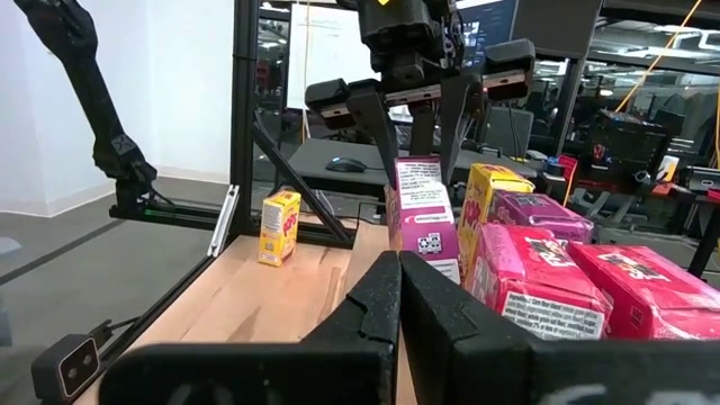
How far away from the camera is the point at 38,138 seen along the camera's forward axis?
2575 millimetres

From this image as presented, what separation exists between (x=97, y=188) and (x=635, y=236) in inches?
193.36

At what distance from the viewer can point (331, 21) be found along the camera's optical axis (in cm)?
305.6

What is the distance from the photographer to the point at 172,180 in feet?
12.206

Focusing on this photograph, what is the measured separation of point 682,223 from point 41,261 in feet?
17.210

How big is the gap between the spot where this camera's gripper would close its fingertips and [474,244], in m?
0.267

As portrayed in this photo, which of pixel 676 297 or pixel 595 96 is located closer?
pixel 676 297

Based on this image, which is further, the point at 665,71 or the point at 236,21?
the point at 665,71

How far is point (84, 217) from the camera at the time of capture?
2849 mm

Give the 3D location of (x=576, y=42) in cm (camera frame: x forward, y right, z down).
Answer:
(336.2, 194.0, -149.9)

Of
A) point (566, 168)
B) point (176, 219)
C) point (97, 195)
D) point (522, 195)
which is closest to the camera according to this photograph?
point (522, 195)

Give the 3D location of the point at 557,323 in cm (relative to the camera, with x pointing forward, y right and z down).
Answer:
(14.1, 7.4, 4.7)

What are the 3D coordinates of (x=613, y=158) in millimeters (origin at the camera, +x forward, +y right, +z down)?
(2145, 1457, -268)

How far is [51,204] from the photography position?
2.727m

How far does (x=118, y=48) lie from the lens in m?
2.950

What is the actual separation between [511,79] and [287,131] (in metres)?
3.245

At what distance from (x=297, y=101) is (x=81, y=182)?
1910mm

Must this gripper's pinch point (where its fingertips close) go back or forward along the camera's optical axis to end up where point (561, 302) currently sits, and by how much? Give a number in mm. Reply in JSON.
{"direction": "forward", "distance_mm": 32}

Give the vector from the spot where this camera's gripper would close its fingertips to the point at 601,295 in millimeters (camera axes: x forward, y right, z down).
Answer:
(38, 84, 19)

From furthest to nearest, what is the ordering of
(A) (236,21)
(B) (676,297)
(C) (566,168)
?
(C) (566,168)
(A) (236,21)
(B) (676,297)

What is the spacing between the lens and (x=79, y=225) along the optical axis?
271.1 cm

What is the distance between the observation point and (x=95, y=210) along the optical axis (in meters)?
2.988

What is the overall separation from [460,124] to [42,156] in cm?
338.4

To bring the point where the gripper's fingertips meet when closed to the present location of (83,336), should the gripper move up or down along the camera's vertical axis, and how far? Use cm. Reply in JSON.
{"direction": "down", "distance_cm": 12.0}

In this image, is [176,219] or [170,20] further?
[170,20]

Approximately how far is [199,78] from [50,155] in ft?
4.327

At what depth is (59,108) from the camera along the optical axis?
8.764 feet
